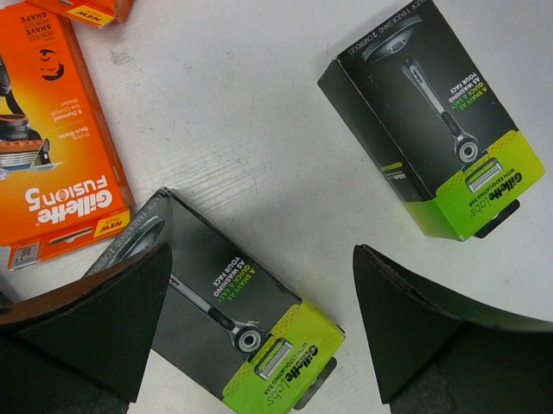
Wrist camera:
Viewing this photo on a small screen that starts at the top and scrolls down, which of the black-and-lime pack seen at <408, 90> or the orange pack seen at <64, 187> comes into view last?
the orange pack
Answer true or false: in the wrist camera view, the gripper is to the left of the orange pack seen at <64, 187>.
false
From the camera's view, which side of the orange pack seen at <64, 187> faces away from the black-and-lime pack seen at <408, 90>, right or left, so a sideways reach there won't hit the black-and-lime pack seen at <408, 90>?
left
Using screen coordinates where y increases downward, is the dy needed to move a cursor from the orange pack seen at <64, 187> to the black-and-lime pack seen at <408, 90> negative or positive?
negative
